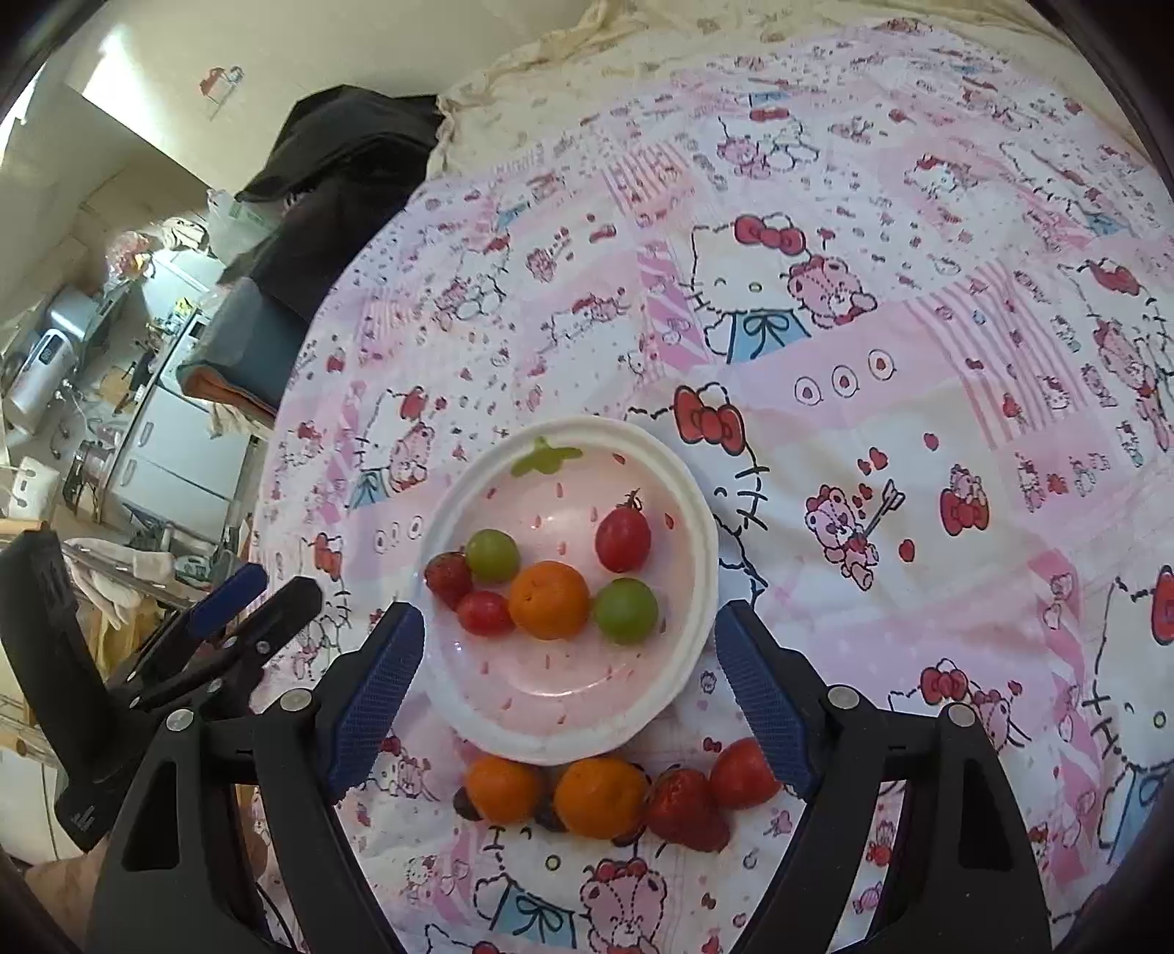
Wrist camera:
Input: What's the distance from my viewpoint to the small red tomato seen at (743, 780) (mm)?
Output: It's roughly 145 millimetres from the lens.
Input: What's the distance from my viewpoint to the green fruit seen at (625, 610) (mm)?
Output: It's roughly 210 millimetres from the lens.
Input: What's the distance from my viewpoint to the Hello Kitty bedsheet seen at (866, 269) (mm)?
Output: It's roughly 202 millimetres from the lens.
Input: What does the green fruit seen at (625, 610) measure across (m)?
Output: Maybe 0.032 metres.
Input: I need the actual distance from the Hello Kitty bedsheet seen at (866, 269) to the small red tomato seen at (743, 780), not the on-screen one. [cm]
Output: Looks like 27.5 centimetres.
